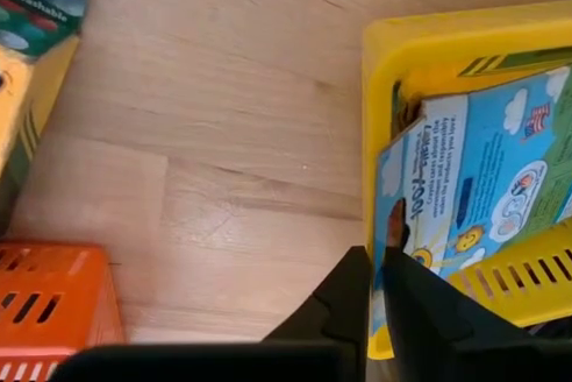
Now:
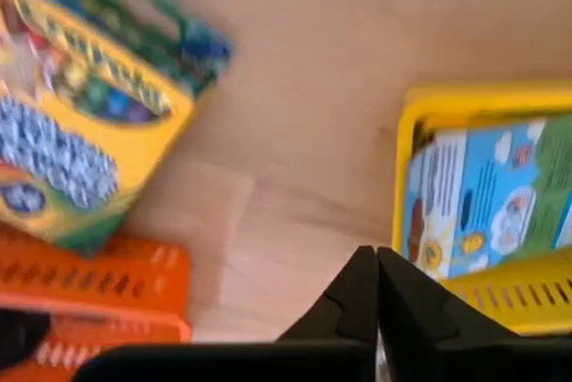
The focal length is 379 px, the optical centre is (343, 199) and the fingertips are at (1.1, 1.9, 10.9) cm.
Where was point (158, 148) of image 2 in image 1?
[0, 129]
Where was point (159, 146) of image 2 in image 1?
[1, 126]
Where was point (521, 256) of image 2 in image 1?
[520, 238]
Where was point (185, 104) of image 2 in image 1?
[19, 67]
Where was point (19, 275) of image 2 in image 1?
out of view
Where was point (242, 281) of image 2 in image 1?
[181, 277]
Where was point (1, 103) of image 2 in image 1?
out of view
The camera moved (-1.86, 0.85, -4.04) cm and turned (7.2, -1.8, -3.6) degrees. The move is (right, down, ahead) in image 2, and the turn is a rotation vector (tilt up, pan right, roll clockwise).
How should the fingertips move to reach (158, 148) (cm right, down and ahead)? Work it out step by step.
In image 1: (0, 129)
Lens distortion: small
With the camera's turn undone = (0, 129) rotated by (-7.2, 1.8, 3.6) degrees = (30, 159)
Shift in x = 30 - 158 = -128 px
Pixels from centre = 30 - 343 = -313 px
Depth = (focal length · move right - pixels from centre · move ahead) / shift = (379 · (-1.86) - (-313) · (-4.04)) / (-128) = (-704.94 - 1264.52) / (-128) = -1969.46 / (-128) = 15.4 cm
Right of the camera = (x - centre x) · depth / focal length = (158 - 343) · 15.4 / 379 = -7.5 cm
Down from the camera = (y - centre y) · depth / focal length = (148 - 199) · 15.4 / 379 = -2.1 cm
From the fingertips = (right, down, depth) - fingertips = (-7.5, -2.1, 15.4) - (1.1, 1.9, 10.9) = (-8.6, -4.0, 4.5) cm
Is that point where the fingertips would close? no
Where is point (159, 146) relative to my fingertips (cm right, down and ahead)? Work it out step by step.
In image 1: (1, 126)
Lens distortion: small
With the camera's turn undone = (1, 126) rotated by (-7.2, 1.8, 3.6) degrees = (32, 156)
Shift in x = 32 - 159 = -127 px
Pixels from centre = 32 - 343 = -311 px
Depth = (focal length · move right - pixels from centre · move ahead) / shift = (379 · (-1.86) - (-311) · (-4.04)) / (-127) = (-704.94 - 1256.44) / (-127) = -1961.38 / (-127) = 15.4 cm
Right of the camera = (x - centre x) · depth / focal length = (159 - 343) · 15.4 / 379 = -7.5 cm
Down from the camera = (y - centre y) · depth / focal length = (146 - 199) · 15.4 / 379 = -2.2 cm
From the fingertips = (right, down, depth) - fingertips = (-7.5, -2.2, 15.4) - (1.1, 1.9, 10.9) = (-8.6, -4.1, 4.5) cm
Is that point where the fingertips would close? no
